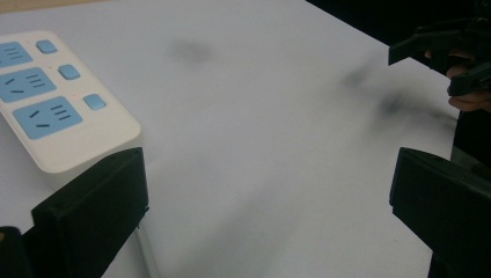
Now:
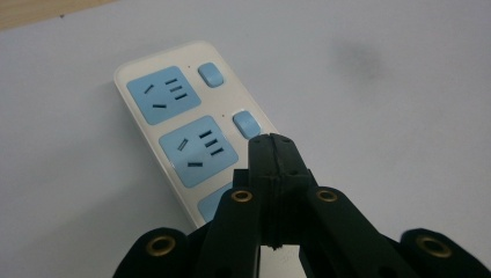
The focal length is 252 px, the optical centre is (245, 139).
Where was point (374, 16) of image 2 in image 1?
[210, 28]
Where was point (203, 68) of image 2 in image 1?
[40, 43]
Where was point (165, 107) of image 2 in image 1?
[0, 63]
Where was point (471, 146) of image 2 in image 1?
[273, 97]
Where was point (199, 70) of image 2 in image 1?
[37, 44]
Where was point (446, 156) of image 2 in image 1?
[252, 103]
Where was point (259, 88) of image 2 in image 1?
[104, 67]
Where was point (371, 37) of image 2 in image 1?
[205, 39]
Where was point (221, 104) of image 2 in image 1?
[51, 62]
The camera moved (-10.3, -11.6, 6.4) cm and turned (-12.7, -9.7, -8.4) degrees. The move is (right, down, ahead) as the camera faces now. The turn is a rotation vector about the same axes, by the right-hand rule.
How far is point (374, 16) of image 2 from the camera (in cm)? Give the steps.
Same point in image 1: (210, 28)
Lens distortion: small
Corrected for the turn = (210, 28) rotated by (12.7, 9.7, 8.4) degrees = (274, -48)
Shift in x = 274 − 374 = -100 px
Pixels from centre = 274 − 245 = 29 px
Depth = (focal length × move right − pixels from centre × move ahead) / shift = (252 × (-10.3) − 29 × 6.4) / (-100) = (-2595.6 − 185.6) / (-100) = -2781.2 / (-100) = 27.8 cm
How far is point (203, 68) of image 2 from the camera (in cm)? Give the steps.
Same point in image 1: (40, 43)
Lens distortion: small
Corrected for the turn = (40, 43) rotated by (12.7, 9.7, 8.4) degrees = (103, -40)
Shift in y = -40 − 68 = -108 px
Pixels from centre = -40 − 139 = -179 px
Depth = (focal length × move down − pixels from centre × move ahead) / shift = (252 × (-11.6) − (-179) × 6.4) / (-108) = (-2923.2 − (-1145.6)) / (-108) = -1777.6 / (-108) = 16.5 cm
